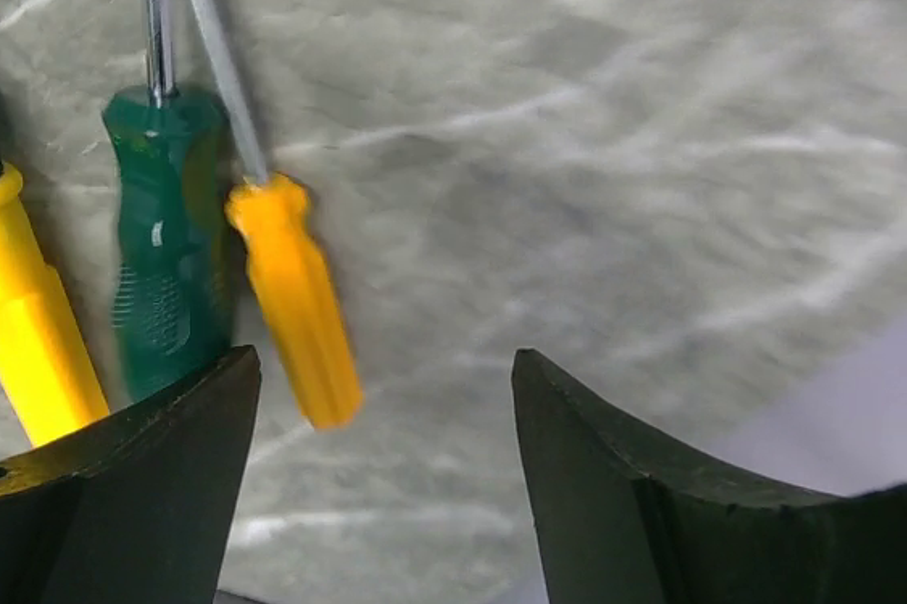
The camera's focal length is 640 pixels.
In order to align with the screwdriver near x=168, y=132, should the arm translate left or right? left
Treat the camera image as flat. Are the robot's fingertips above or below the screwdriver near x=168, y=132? below
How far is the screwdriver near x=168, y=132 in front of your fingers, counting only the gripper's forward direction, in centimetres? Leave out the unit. 1.8
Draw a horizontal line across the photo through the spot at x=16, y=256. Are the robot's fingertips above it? no
